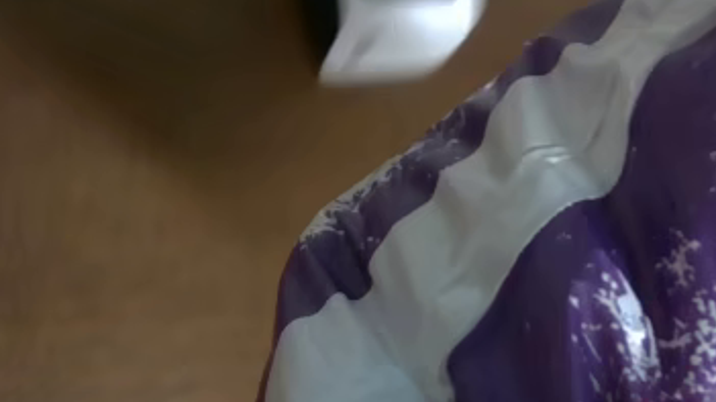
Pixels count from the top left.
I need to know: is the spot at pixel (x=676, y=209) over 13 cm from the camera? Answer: No.
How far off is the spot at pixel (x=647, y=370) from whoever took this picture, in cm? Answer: I'd say 7.0 cm.
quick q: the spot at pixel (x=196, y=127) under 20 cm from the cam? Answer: No.
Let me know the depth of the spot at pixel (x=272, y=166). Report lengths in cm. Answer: About 36.9 cm.
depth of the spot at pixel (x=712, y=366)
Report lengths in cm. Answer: Somewhere near 6.8 cm.
